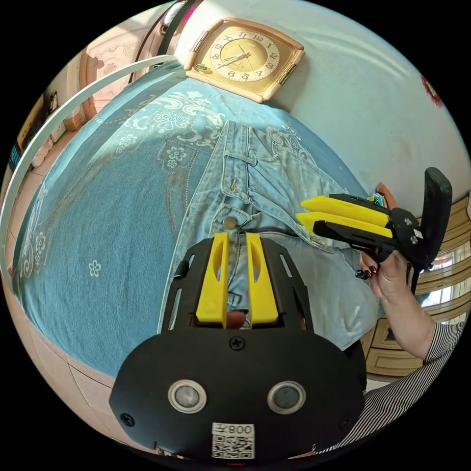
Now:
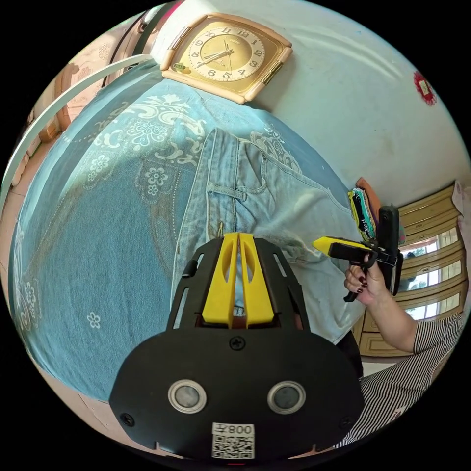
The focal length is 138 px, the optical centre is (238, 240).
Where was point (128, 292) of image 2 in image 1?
[134, 245]
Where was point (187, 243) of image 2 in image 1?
[197, 208]
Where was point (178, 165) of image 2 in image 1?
[196, 146]
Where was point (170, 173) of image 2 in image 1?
[188, 152]
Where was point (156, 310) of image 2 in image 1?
[156, 266]
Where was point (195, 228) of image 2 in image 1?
[206, 197]
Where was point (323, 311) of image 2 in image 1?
[332, 310]
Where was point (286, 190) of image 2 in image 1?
[300, 181]
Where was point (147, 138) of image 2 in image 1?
[171, 124]
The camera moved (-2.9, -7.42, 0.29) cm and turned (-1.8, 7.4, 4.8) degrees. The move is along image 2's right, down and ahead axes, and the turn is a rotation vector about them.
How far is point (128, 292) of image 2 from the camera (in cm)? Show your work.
Match in image 1: (134, 245)
Lens distortion: too large to triangulate
Estimated depth ≈ 19.5 cm
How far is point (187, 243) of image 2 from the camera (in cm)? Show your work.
Match in image 1: (197, 208)
Lens distortion: small
Without the rotation = (197, 208) rotated by (1.8, -7.4, -4.8) degrees = (173, 206)
Shift in y = 206 − 243 = -37 px
Pixels from centre = 206 − 240 = -34 px
Depth = (focal length × move down − pixels from centre × move ahead) ÷ shift = (138 × (-7.42) − (-34) × 0.29) ÷ (-37) = (-1023.96 − (-9.86)) ÷ (-37) = -1014.1 ÷ (-37) = 27.4 cm
